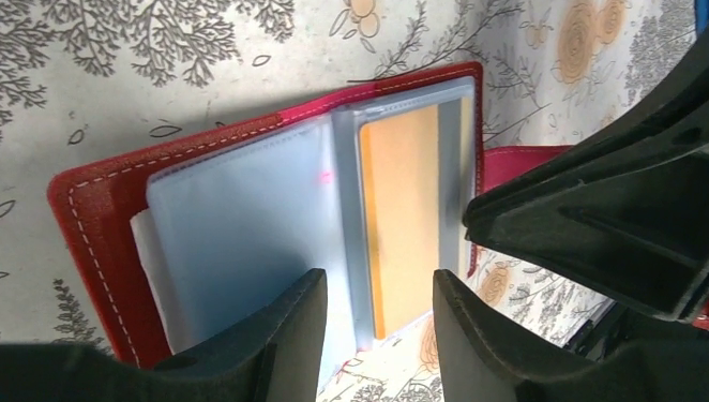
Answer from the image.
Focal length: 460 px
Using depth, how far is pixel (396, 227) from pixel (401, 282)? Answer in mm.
24 mm
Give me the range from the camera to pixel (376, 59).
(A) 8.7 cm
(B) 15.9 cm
B
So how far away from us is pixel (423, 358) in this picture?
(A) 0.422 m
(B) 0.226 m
B
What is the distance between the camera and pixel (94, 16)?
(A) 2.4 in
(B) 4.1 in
B
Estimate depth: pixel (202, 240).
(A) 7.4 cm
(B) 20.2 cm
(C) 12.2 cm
C
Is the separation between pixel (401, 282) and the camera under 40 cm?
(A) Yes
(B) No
A
